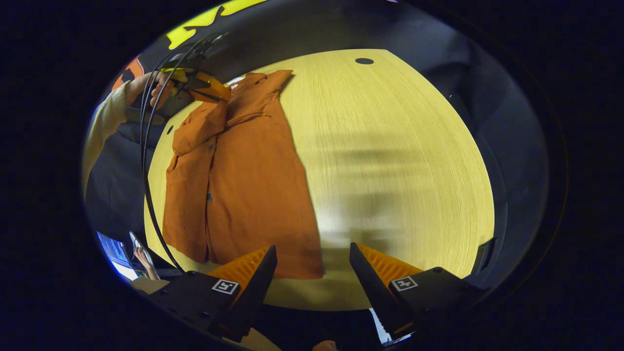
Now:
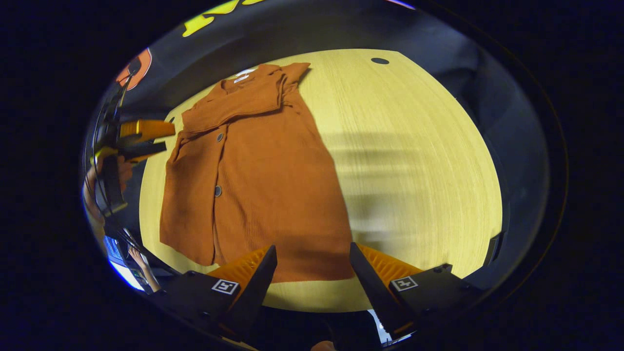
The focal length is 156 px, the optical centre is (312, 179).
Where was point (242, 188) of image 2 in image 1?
[228, 194]
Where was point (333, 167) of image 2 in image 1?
[304, 173]
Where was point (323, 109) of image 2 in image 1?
[300, 117]
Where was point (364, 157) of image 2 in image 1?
[335, 163]
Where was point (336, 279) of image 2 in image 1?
[308, 278]
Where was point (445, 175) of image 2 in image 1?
[423, 177]
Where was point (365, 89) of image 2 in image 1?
[343, 93]
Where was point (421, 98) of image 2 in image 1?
[402, 97]
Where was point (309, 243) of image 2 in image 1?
[282, 243]
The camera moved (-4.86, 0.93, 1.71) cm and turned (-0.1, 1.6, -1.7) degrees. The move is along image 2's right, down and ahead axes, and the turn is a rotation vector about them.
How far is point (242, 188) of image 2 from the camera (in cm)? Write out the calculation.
Same point in image 1: (228, 194)
Lens distortion: too large to triangulate
Estimated depth ≈ 24.1 cm
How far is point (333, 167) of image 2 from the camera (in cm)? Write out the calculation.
Same point in image 1: (304, 173)
Lens distortion: small
Corrected for the turn = (304, 173) rotated by (0.1, -1.6, 1.7) degrees = (300, 172)
Disparity in x = 300 - 333 = -33 px
Pixels from centre = 300 - 312 = -12 px
Depth = (focal length * move right - pixels from centre * move ahead) / disparity = (156 * (-4.86) - (-12) * 1.71) / (-33) = (-758.16 - (-20.52)) / (-33) = -737.64 / (-33) = 22.4 cm
